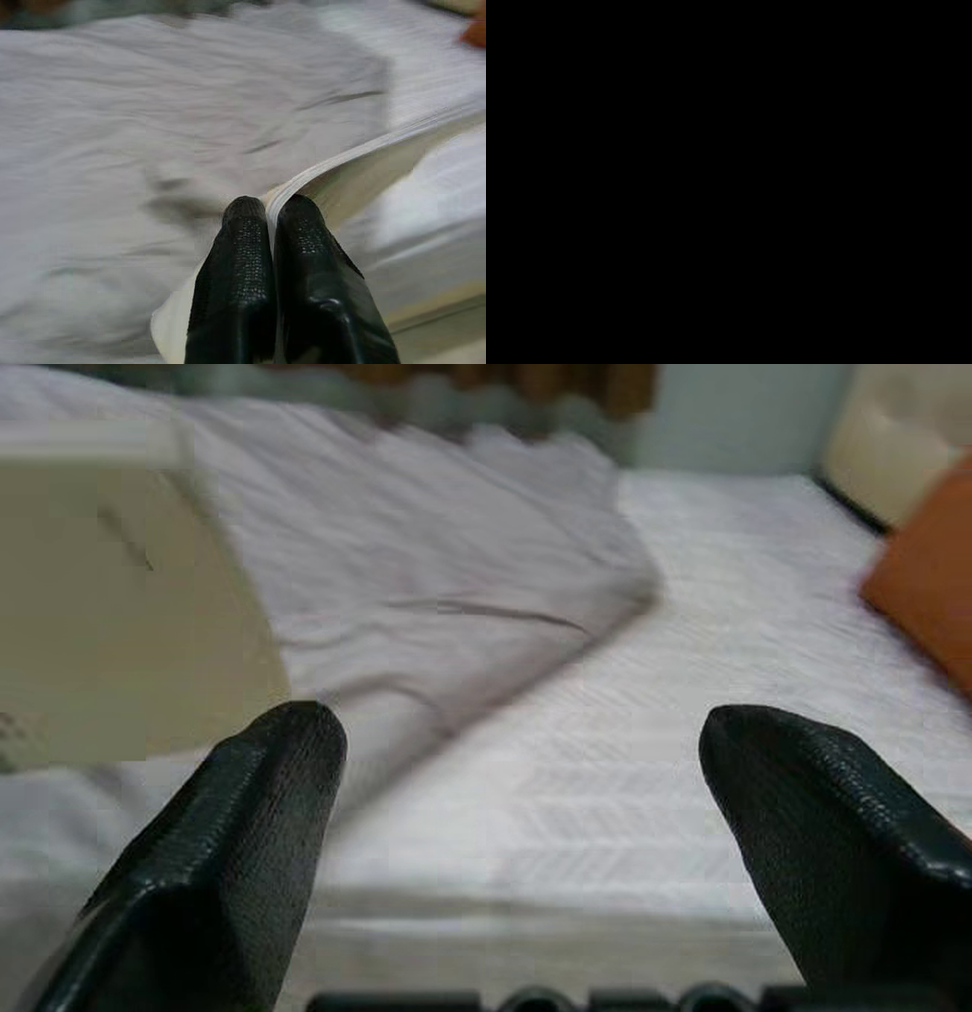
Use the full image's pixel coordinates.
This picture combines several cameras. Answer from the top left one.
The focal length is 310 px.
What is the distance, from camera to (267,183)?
413 millimetres

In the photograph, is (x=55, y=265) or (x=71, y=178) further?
(x=71, y=178)

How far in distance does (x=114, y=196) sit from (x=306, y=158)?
11.05 inches

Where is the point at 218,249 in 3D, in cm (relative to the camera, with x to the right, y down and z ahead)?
(-0.6, 1.6, 7.1)

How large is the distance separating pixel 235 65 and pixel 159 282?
594mm

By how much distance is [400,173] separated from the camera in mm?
118

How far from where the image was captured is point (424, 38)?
0.840 meters

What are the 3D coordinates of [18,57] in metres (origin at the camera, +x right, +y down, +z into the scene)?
(-0.590, -0.325, 0.798)

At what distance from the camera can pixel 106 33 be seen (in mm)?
868

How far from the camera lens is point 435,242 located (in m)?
0.447

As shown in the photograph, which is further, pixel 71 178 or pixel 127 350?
pixel 71 178

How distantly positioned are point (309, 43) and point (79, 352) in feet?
2.649

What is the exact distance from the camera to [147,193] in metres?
0.439

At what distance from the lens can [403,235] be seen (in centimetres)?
42.7

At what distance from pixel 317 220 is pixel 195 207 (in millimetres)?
306

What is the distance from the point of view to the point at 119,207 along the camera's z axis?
16.57 inches

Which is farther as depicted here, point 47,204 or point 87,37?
point 87,37
